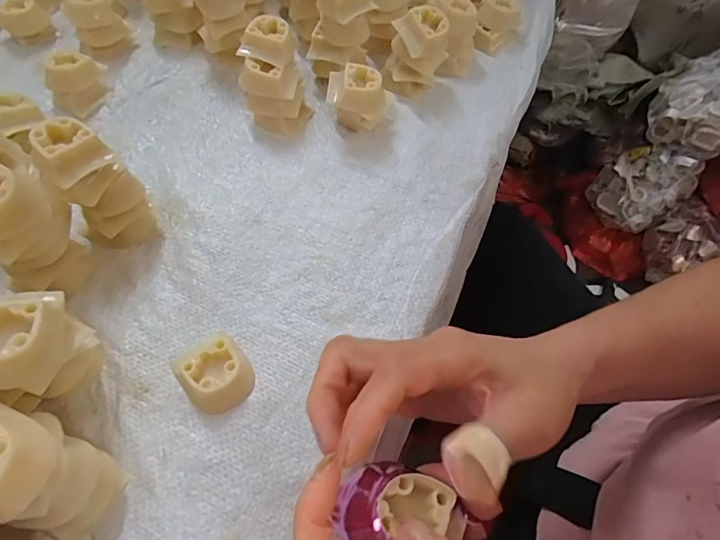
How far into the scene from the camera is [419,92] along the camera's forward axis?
409mm

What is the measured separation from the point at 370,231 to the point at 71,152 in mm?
194

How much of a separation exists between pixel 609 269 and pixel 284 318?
111.0 centimetres

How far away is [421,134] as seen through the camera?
383 mm

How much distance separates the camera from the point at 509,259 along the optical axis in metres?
1.121

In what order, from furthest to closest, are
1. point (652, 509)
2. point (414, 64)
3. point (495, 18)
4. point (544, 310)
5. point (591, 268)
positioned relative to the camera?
point (591, 268) > point (544, 310) > point (495, 18) > point (414, 64) > point (652, 509)

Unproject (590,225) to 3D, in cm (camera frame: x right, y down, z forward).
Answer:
(62.3, -12.0, 122.4)

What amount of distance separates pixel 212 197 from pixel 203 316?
0.098 m

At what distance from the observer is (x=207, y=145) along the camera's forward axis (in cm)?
37.2

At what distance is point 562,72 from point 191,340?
3.455ft

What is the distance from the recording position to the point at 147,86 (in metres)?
0.409

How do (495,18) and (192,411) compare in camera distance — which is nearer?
(192,411)

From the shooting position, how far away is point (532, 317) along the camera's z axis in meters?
1.046

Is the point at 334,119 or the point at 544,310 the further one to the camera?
the point at 544,310

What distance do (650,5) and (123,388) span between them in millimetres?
1315

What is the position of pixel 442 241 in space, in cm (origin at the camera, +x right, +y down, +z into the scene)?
(6.0, -2.1, 33.0)

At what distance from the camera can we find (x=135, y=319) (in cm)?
28.8

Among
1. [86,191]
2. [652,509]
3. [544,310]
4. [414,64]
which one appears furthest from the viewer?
[544,310]

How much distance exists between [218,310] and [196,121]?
18.3 cm

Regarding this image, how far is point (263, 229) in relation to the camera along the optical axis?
332 mm

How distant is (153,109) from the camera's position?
393 mm

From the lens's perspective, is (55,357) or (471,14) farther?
(471,14)

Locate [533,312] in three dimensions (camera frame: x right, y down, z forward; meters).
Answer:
(0.403, 0.098, 1.052)
